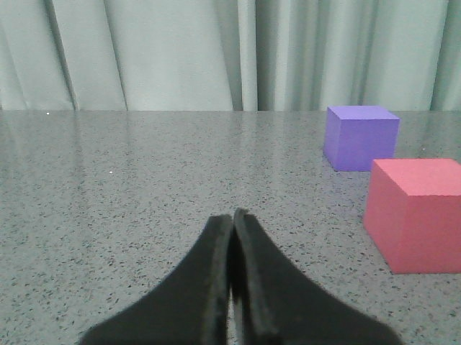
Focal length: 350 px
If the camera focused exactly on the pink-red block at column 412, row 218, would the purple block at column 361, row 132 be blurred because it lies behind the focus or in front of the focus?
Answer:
Behind the focus
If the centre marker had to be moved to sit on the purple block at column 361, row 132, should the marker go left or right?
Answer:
Right
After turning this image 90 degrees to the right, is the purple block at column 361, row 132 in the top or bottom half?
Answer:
Bottom
